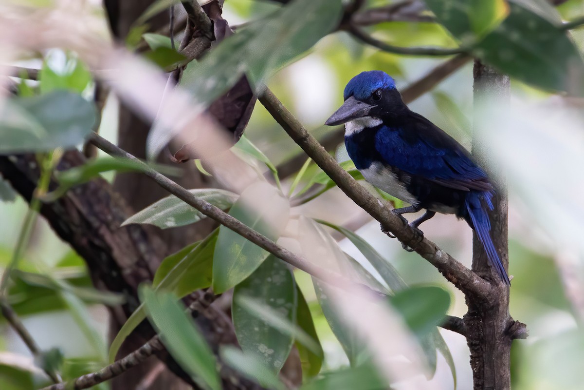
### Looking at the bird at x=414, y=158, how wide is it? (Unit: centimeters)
Probably around 7.3cm.

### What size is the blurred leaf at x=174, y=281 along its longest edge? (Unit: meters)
0.121m or so.

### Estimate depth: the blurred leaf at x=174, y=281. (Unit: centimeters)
Depth: 65.5cm.

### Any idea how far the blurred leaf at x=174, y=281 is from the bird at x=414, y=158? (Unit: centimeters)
approx 25.2cm

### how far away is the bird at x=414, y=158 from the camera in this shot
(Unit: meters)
The camera is 0.794m from the bird at x=414, y=158.

